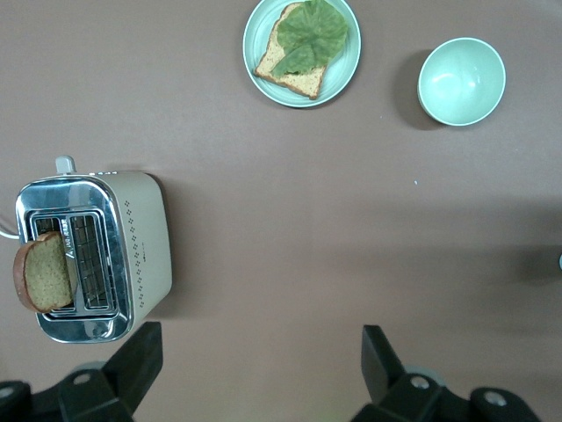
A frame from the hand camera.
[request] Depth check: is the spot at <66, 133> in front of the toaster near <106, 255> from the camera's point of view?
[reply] No
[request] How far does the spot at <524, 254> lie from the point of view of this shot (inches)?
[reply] 24.5 in
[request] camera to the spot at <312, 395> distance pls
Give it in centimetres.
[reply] 69.0 cm
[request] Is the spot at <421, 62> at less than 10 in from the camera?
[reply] No
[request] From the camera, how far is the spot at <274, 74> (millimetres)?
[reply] 572 mm
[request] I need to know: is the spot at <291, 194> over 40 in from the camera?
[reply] No
